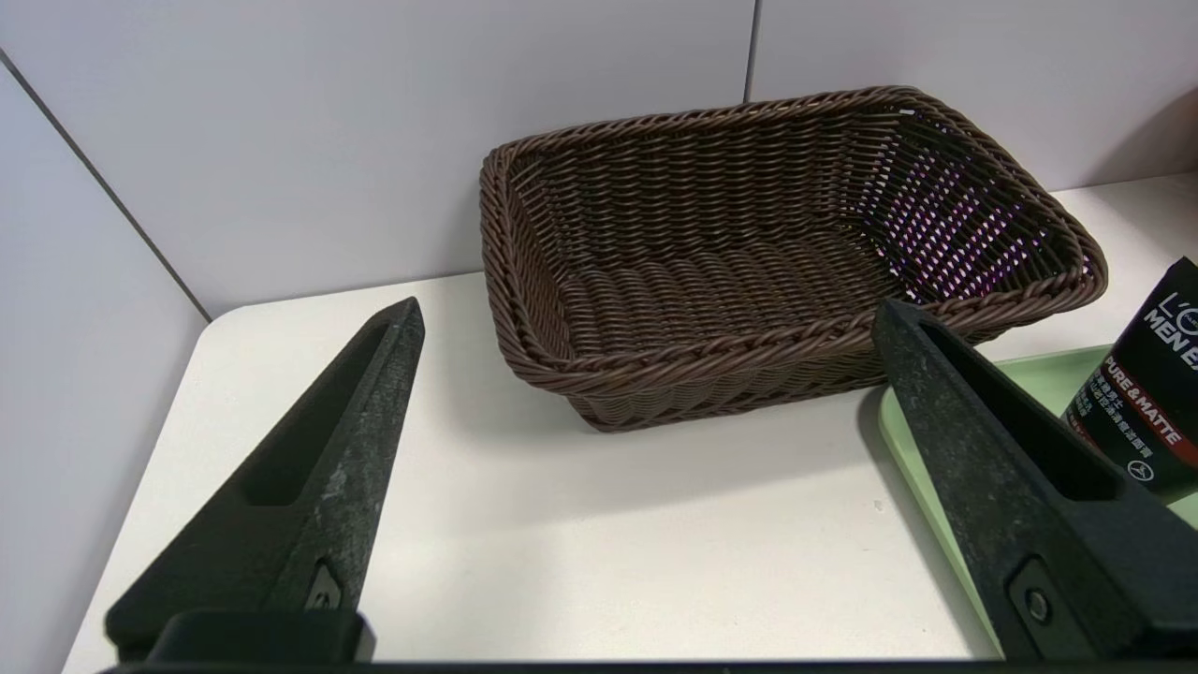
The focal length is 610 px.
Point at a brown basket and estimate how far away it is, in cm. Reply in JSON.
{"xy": [750, 242], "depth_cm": 44.1}
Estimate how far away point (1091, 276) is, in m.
0.283
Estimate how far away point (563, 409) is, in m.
0.368
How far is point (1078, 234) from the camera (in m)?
0.298
